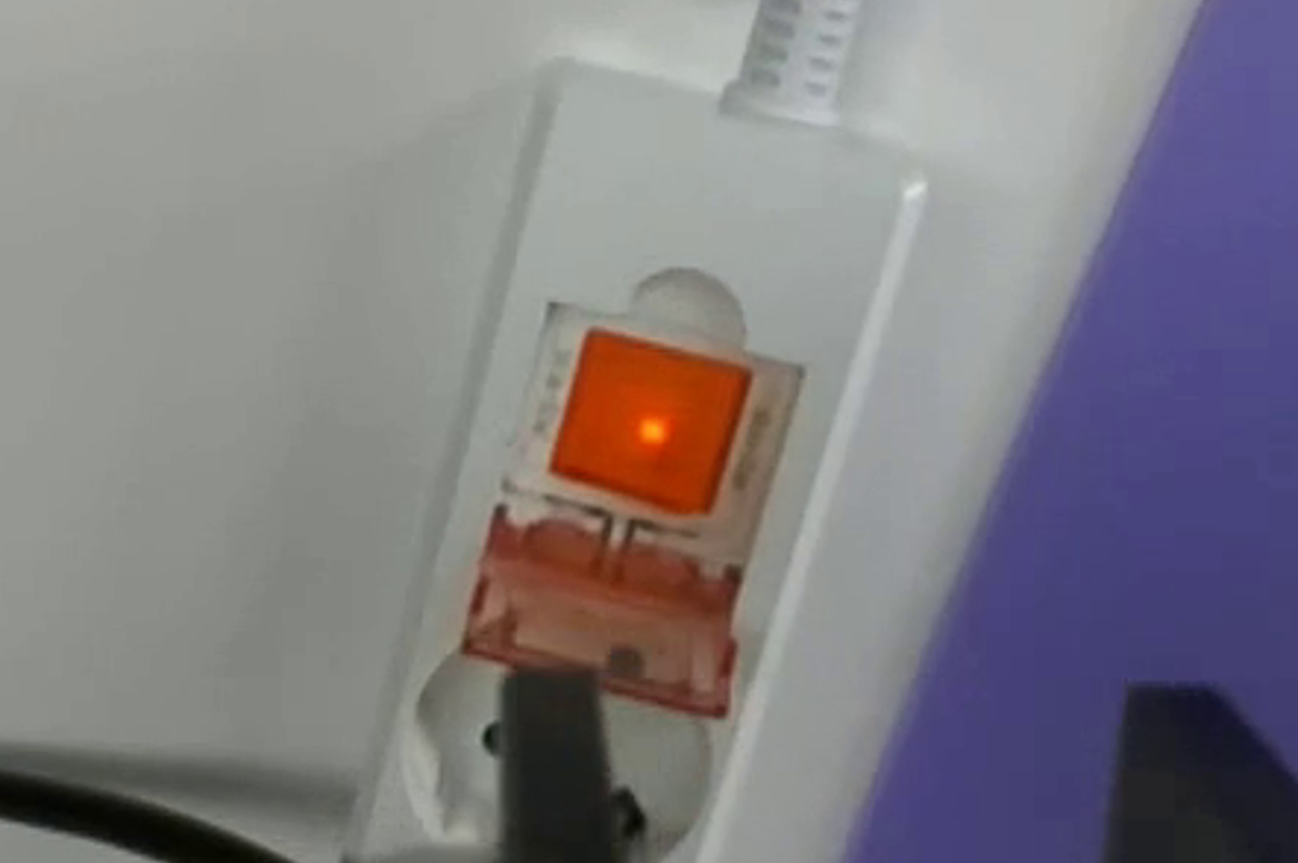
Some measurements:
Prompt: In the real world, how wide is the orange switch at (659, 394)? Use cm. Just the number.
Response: 2.2

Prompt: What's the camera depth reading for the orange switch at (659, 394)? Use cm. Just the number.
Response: 27.3

